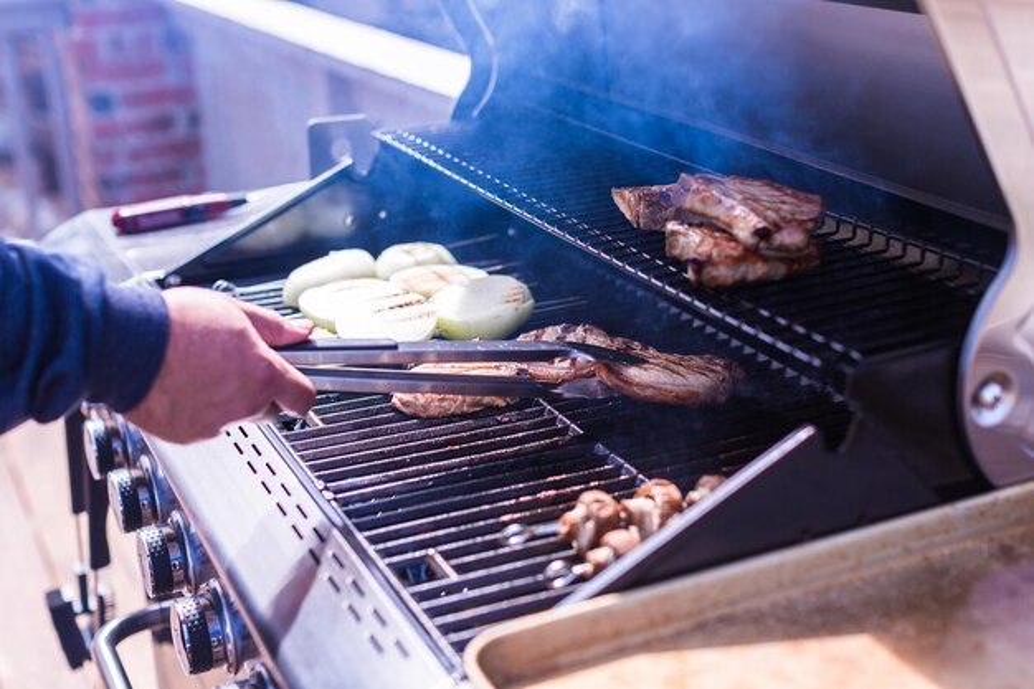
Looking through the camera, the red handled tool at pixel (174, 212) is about 2.02 meters away.
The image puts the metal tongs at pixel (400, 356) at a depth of 1.44 meters.
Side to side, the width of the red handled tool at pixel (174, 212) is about 0.03 meters.
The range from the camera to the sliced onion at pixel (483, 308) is 1.69 meters.
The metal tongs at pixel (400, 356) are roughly 0.04 meters across.
